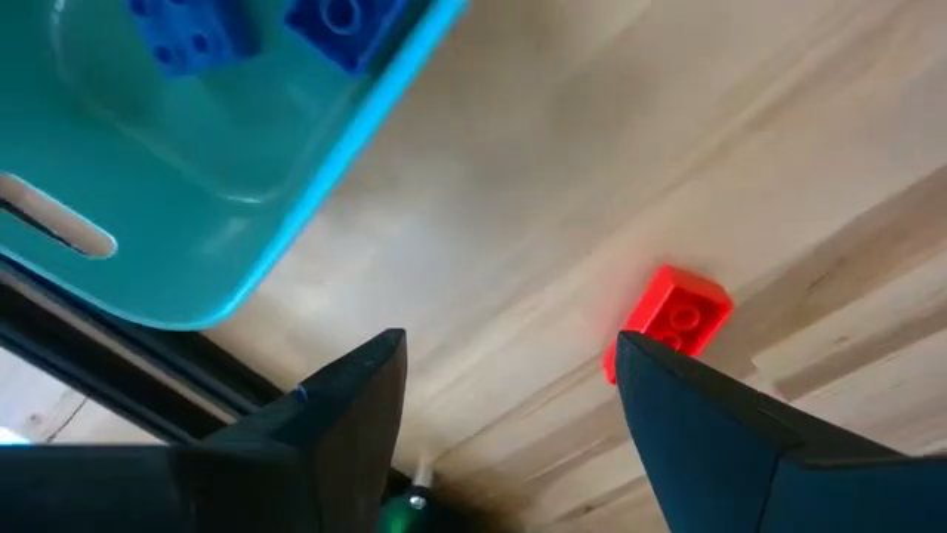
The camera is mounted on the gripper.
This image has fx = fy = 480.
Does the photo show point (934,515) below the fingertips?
Yes.
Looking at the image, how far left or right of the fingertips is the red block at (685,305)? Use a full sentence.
The sideways correction needed to align the end effector with the red block at (685,305) is 0.087 m right.
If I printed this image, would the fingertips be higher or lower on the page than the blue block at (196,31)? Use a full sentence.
The fingertips are lower in the image.
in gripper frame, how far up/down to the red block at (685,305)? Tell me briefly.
The gripper should go 0.036 m down.
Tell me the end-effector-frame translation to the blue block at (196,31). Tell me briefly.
It's 0.114 m left, 0.079 m up and 0.098 m forward.
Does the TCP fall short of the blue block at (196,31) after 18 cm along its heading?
no
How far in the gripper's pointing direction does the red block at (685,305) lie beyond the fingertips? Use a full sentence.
Along where the gripper points, the separation between its tips and the red block at (685,305) is 0.107 m.
